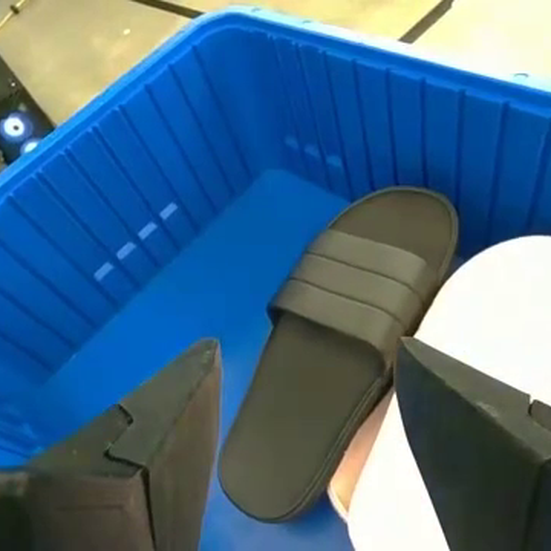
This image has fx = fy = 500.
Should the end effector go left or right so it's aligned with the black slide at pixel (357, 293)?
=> right
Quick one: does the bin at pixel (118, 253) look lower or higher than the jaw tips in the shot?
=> higher
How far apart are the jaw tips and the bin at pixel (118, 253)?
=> approx. 17.7 inches
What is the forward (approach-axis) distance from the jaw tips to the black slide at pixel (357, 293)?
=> approx. 9.2 inches
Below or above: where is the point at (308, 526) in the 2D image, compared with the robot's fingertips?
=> below
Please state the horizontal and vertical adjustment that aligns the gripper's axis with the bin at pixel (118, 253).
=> left: 6.7 inches and down: 4.3 inches
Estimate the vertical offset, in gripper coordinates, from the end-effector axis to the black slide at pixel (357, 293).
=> down: 3.3 inches
